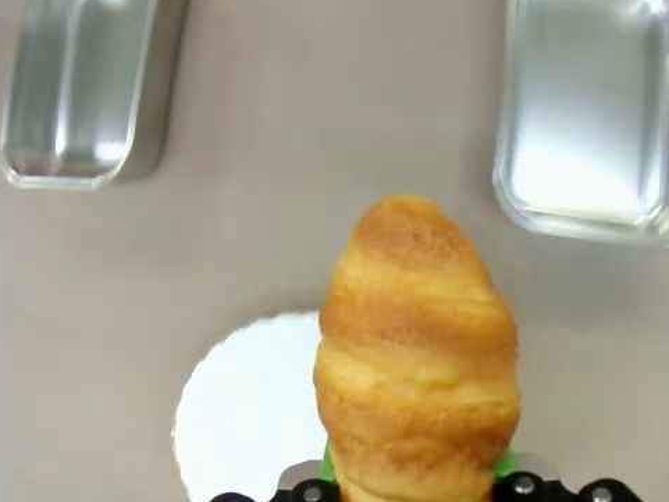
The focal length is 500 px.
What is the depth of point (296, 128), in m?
0.31
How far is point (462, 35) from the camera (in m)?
0.29
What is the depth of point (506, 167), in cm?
28.3
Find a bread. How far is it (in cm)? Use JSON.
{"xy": [419, 369], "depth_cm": 10.3}
